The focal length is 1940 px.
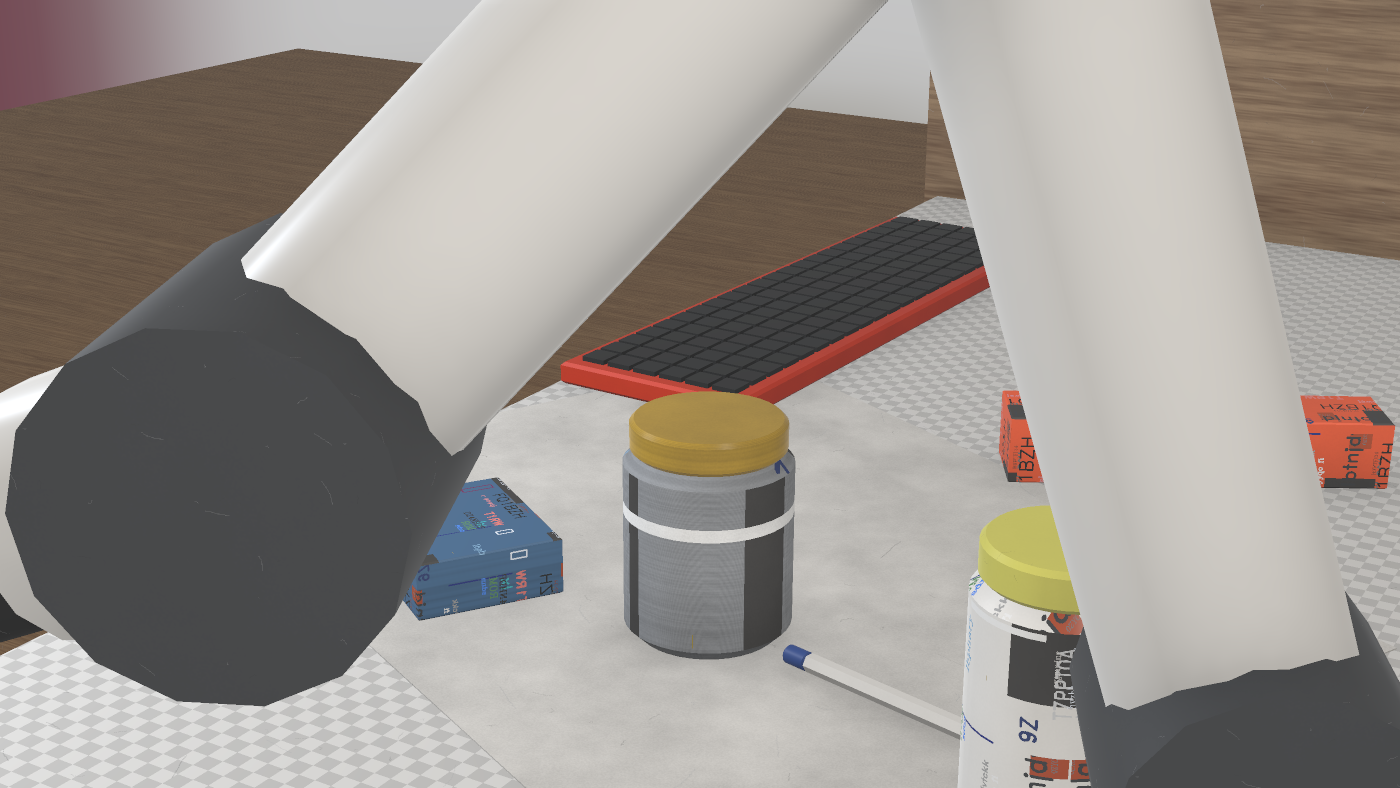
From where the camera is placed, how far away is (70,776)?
0.76 meters

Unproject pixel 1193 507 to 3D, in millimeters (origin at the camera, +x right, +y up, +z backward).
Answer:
(127, -29, -499)

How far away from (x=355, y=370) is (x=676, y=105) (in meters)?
0.10

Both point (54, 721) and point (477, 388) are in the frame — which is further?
point (54, 721)

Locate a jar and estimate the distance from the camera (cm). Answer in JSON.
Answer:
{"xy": [708, 524], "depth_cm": 82.3}

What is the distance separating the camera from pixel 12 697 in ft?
2.68

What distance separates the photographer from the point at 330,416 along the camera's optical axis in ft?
1.40

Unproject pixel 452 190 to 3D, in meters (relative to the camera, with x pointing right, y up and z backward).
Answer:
(-0.057, 0.047, -0.447)

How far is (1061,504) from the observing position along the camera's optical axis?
0.53 m

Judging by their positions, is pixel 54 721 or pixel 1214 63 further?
pixel 54 721

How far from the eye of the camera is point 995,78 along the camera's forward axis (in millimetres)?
473

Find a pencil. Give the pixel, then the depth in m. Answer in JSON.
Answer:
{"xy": [874, 690], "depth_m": 0.812}

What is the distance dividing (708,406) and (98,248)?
3.92 meters

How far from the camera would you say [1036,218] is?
48.3 cm

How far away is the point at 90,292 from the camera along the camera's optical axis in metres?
4.17

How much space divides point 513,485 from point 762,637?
235mm

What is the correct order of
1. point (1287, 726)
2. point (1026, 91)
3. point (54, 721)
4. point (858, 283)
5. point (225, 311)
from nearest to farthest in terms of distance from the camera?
point (225, 311) < point (1026, 91) < point (1287, 726) < point (54, 721) < point (858, 283)

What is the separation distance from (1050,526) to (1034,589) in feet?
0.12

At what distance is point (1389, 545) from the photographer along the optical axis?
3.190 ft
